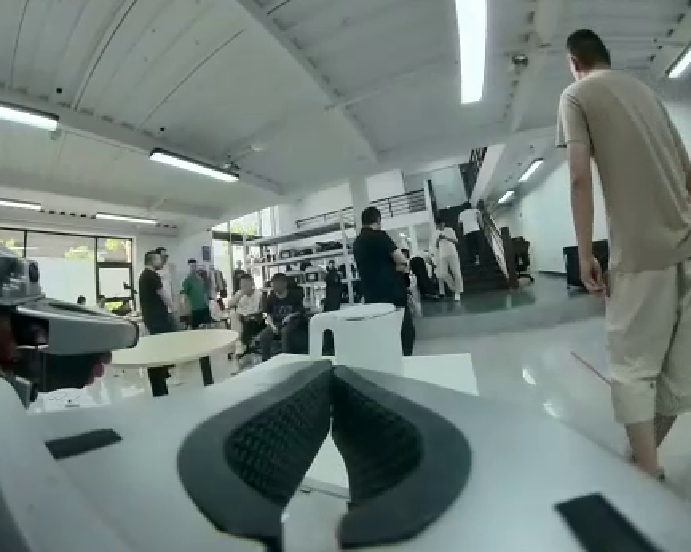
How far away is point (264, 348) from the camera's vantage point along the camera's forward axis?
2.892 meters

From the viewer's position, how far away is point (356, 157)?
3267 millimetres

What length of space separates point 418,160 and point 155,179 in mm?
3862

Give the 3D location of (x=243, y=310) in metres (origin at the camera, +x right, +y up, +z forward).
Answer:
(-1.397, -0.488, 3.133)

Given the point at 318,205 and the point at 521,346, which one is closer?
the point at 521,346

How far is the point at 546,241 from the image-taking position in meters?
4.135

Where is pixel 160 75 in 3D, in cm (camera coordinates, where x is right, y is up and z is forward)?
(-146.0, 153.5, 119.4)

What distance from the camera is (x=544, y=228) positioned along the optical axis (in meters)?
4.090

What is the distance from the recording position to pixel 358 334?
17.58 inches

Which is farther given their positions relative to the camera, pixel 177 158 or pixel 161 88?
pixel 177 158

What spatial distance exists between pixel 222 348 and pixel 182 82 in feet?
6.823

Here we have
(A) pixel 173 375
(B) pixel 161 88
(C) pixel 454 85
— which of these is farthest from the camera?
(A) pixel 173 375

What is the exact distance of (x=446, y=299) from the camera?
181.03 inches

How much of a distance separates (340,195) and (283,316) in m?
3.191

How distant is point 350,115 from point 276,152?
114.4 centimetres

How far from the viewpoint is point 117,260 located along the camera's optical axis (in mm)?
3889

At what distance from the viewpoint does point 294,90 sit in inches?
69.35

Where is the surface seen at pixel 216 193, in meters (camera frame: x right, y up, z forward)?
(-2.288, 1.421, 3.738)

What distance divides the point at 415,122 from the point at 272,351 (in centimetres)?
337.3

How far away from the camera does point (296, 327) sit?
263.3cm

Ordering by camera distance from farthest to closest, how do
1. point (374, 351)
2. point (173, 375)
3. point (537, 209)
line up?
point (537, 209)
point (173, 375)
point (374, 351)

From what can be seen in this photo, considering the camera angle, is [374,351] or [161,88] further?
[161,88]

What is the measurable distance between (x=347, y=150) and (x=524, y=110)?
2.290m
